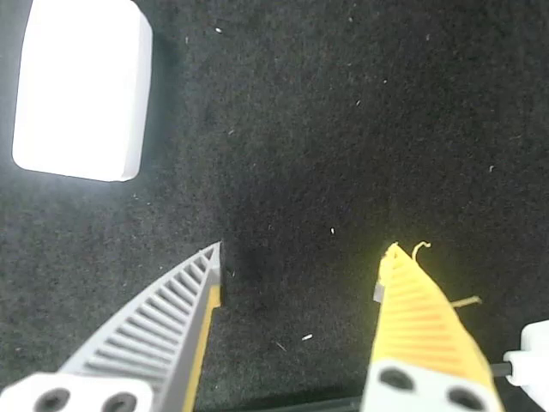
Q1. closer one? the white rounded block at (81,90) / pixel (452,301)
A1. The white rounded block at (81,90).

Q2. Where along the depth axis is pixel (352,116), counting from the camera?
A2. ~5.2 inches.

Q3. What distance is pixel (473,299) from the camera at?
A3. ~5.6 inches.

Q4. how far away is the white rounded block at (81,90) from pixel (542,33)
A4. ~5.9 inches.

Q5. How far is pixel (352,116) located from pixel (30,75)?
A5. ~3.9 inches.

